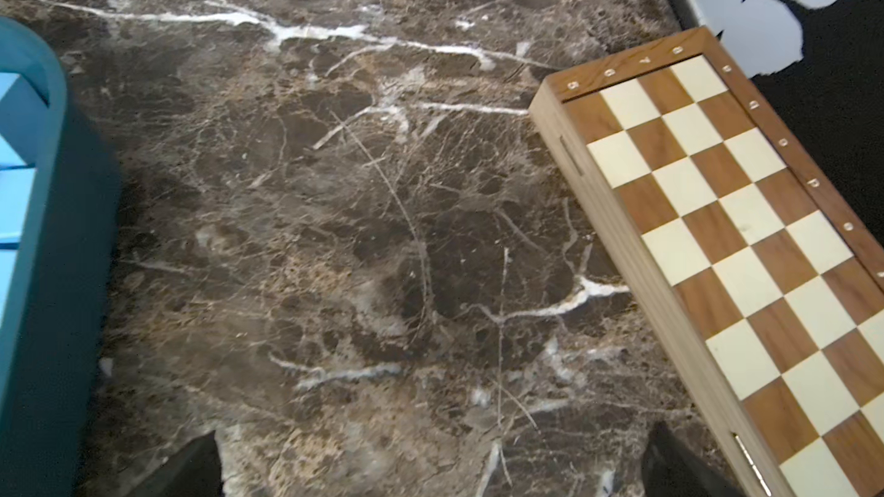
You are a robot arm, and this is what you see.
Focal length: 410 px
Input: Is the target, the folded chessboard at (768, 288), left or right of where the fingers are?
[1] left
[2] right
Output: 2
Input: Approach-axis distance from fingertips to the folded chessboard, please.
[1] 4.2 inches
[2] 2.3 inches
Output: 1
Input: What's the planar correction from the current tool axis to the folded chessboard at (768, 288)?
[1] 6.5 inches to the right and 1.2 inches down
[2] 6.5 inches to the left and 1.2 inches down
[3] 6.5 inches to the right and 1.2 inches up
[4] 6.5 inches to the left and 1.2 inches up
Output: 1
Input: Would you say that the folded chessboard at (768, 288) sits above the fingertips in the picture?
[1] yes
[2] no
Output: 1
